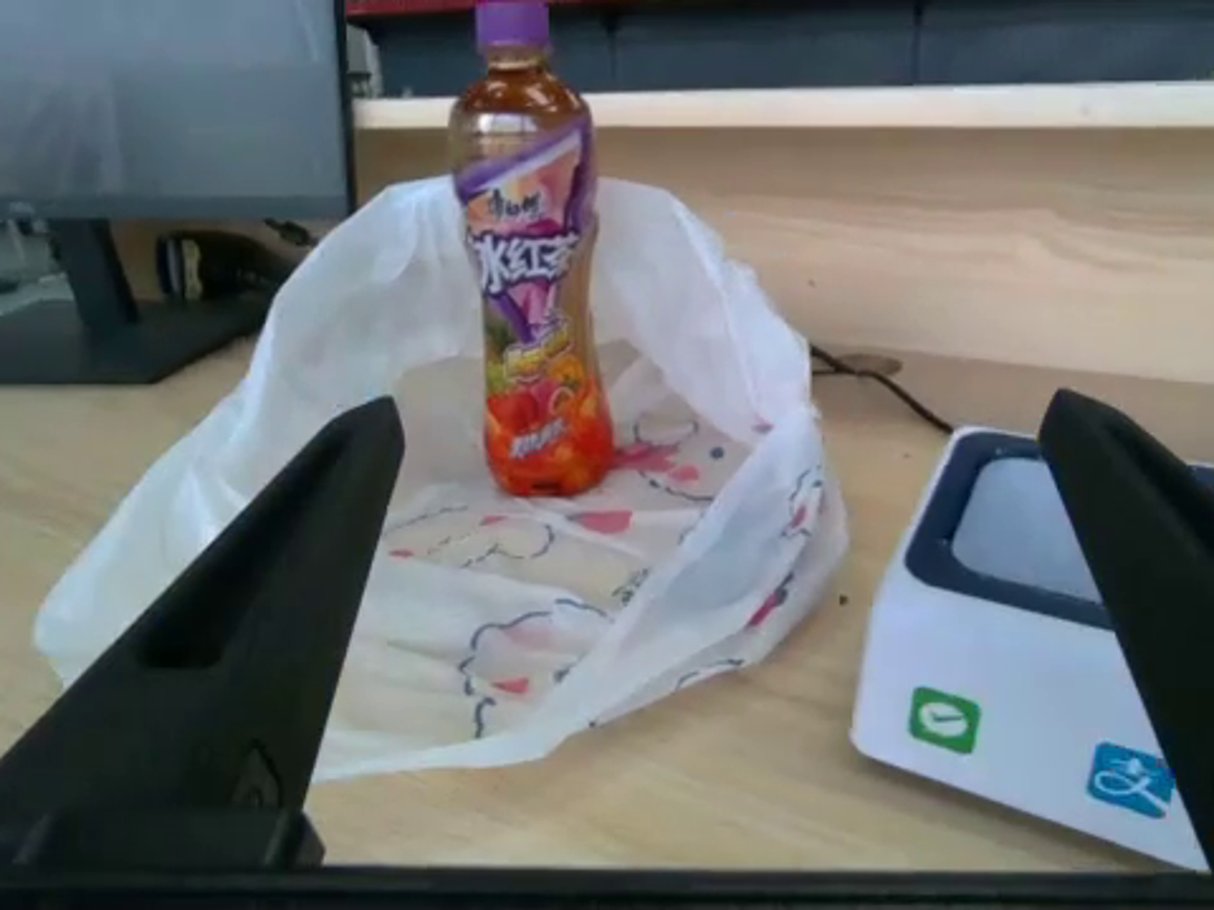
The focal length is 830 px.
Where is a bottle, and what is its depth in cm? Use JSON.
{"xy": [532, 266], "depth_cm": 37.7}
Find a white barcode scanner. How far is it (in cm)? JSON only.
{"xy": [1050, 671], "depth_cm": 22.8}
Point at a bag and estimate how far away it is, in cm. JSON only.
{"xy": [494, 633], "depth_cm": 31.8}
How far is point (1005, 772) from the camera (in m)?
0.239
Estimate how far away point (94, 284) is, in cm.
68.1
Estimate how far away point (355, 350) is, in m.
0.443
